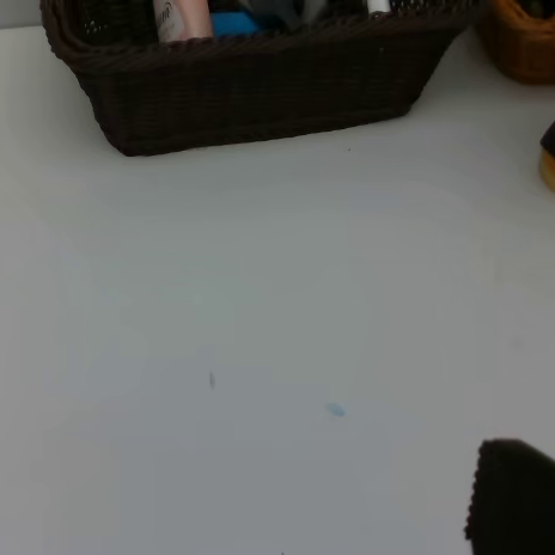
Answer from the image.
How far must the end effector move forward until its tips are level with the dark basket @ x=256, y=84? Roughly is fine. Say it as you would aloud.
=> forty-one centimetres
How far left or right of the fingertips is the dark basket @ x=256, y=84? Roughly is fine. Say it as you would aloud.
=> right by four centimetres
